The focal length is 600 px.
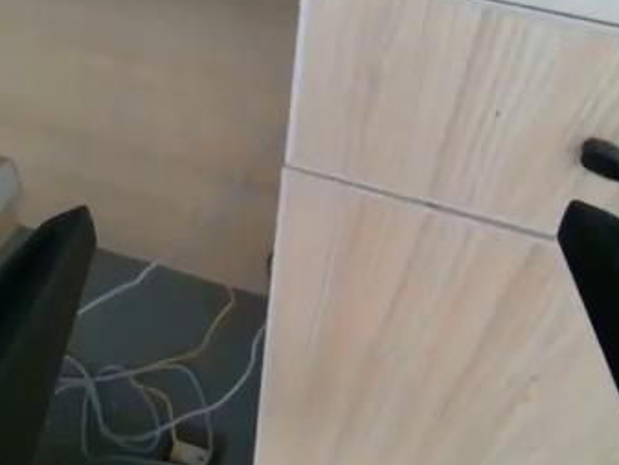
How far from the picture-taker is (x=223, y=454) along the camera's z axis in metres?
1.135

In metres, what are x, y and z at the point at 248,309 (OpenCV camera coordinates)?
(-0.136, 0.173, 1.331)

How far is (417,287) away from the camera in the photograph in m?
0.406

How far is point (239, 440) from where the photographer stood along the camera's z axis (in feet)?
3.786

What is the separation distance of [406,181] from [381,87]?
0.061 m

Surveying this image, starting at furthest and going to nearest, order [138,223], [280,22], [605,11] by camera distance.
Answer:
[138,223] → [280,22] → [605,11]

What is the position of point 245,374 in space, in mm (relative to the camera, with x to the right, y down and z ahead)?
(-135, 295, 1237)

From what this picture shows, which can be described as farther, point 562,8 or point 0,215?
point 0,215

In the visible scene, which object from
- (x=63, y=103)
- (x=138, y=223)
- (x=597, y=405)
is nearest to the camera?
(x=597, y=405)

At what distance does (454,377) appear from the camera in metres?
0.472

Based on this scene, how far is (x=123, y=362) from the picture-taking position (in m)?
1.231

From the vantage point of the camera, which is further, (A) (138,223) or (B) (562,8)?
(A) (138,223)

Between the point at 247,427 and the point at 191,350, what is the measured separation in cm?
20.6

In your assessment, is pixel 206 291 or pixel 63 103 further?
pixel 206 291

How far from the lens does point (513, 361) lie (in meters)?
0.437

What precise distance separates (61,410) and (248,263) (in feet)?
1.563

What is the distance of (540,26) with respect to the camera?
26.7 cm

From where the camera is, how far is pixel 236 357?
125.9 centimetres

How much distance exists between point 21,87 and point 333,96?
982mm

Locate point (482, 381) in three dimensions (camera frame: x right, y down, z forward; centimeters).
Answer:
(13.3, 11.6, 46.6)

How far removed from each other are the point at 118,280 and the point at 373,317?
3.394 ft

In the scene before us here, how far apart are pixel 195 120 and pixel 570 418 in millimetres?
790

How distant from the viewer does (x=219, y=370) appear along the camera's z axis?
123.9 cm
